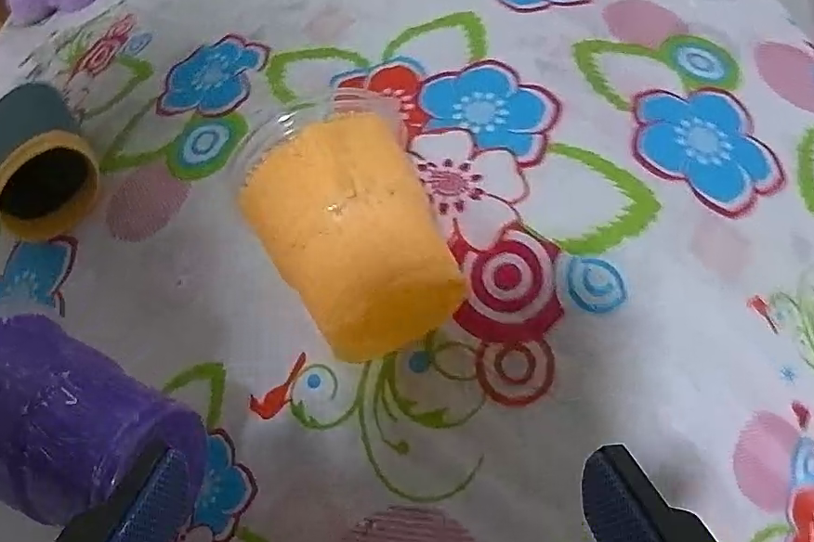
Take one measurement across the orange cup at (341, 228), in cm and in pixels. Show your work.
Actual span: about 6.0 cm
Edge pixels: (269, 256), (425, 196)
Apparent span = sqrt((425 - 269)^2 + (256 - 196)^2) = 167 px
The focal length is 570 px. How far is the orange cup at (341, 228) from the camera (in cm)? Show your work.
Depth = focal length * actual span / apparent span = 570 * 6.0 / 167 = 20.5 cm
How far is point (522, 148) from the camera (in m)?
0.260
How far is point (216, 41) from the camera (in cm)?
35.6
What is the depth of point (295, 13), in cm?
35.3
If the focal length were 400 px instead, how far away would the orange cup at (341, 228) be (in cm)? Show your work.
Depth = focal length * actual span / apparent span = 400 * 6.0 / 167 = 14.4 cm
